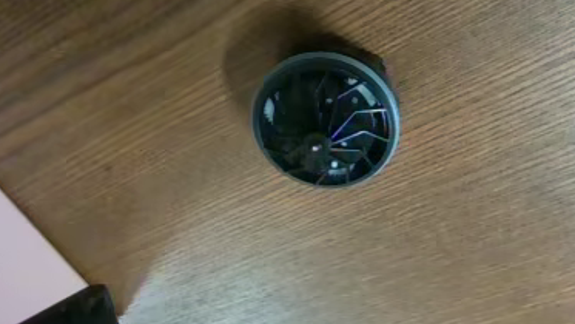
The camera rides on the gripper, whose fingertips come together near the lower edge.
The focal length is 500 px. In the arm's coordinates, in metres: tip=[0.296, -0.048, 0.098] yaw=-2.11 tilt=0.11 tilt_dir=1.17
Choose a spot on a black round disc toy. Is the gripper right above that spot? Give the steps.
Black round disc toy: at (326, 113)
Going straight down, the gripper lands at: (385, 124)
Error right in the picture ≈ -0.021 m
Error up in the picture ≈ 0.004 m
Picture right, in the arm's axes = (cos(yaw), sin(yaw)) = (cos(-2.11), sin(-2.11)) = (-0.513, -0.858)
Picture up, in the arm's axes = (-sin(yaw), cos(yaw)) = (0.858, -0.513)
Move = error right × picture right + error up × picture up = -0.021 × (-0.513, -0.858) + 0.004 × (0.858, -0.513) = (0.014, 0.016) m
Goal = tip + move = (0.296, -0.048) + (0.014, 0.016) = (0.310, -0.032) m
Length of the move = √(0.014² + 0.016²) = 0.021 m
Lined up (within 0.02 m)? 0.021 ≥ 0.02, so no
